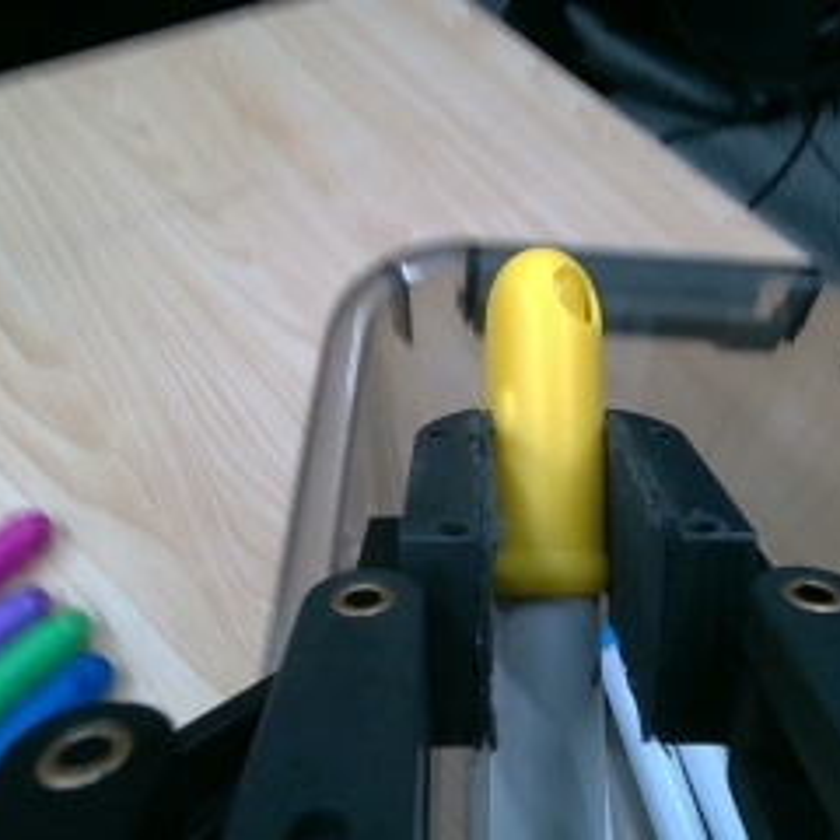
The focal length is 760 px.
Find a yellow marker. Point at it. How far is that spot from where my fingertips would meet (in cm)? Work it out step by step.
Where the fingertips would meet: pixel (541, 465), depth ≈ 11.2 cm
Yellow marker: pixel (547, 407), depth ≈ 10.0 cm
Ahead = object depth - fingertip depth = 10.0 - 11.2 = -1.2 cm
Right of the fingertips ≈ 0.0 cm
Down from the fingertips ≈ -0.8 cm
Distance = √(ahead² + right² + down²) = √((-1.2)² + 0.0² + (-0.8)²) = 1.4 cm
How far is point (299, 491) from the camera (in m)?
0.158
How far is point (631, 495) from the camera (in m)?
0.084
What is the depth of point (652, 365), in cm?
23.2
